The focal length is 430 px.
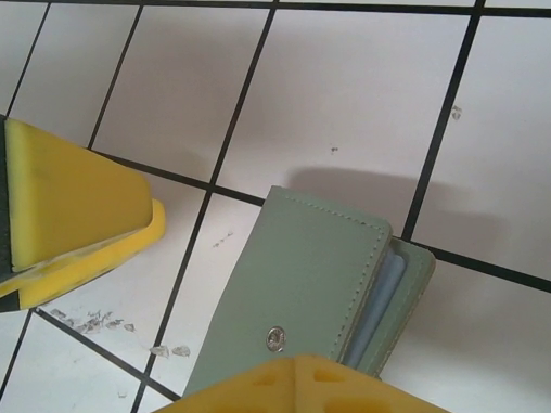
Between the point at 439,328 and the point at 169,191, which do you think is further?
the point at 169,191

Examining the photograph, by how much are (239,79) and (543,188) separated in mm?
149

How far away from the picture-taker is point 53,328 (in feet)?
0.811

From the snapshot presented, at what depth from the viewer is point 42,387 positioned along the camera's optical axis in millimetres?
241

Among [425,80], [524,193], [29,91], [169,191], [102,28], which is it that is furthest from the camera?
[29,91]

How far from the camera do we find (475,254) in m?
0.154

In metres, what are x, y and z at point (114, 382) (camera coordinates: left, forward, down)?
(0.083, 0.218, 0.090)

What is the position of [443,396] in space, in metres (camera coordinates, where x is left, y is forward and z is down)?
(-0.060, 0.149, 0.068)

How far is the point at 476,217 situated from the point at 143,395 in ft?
0.569

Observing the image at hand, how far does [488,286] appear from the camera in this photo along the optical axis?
0.493 feet

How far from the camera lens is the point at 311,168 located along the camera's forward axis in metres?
0.193

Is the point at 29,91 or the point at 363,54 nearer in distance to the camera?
the point at 363,54

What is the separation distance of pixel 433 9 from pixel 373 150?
66 mm

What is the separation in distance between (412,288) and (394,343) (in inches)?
0.87

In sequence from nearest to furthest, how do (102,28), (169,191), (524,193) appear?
(524,193), (169,191), (102,28)

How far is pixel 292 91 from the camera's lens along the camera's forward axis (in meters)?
0.207

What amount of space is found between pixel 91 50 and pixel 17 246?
23.1 centimetres

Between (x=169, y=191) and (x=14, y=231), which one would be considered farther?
(x=169, y=191)

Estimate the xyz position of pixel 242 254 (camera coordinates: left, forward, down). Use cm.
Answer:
(1.3, 17.3, 1.9)

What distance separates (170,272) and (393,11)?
162 millimetres

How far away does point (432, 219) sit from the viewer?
164 mm

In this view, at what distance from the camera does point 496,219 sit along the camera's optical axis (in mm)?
154

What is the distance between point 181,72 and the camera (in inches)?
9.63
